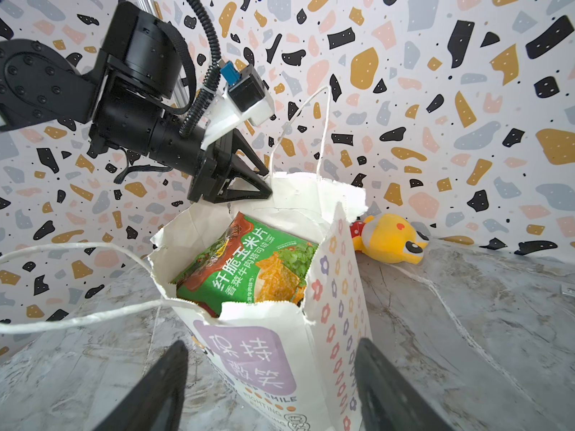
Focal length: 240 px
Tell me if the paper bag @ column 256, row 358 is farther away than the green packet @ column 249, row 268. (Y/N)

N.

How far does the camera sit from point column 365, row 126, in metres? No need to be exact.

That's 0.53 metres.

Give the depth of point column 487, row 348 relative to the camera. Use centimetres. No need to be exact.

The camera is 35 centimetres from point column 487, row 348.

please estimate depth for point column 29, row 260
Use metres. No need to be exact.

Roughly 0.54 metres.

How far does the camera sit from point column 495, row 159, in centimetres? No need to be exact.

Somewhere near 44 centimetres.

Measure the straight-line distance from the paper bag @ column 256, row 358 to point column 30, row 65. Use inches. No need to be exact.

I get 11 inches.

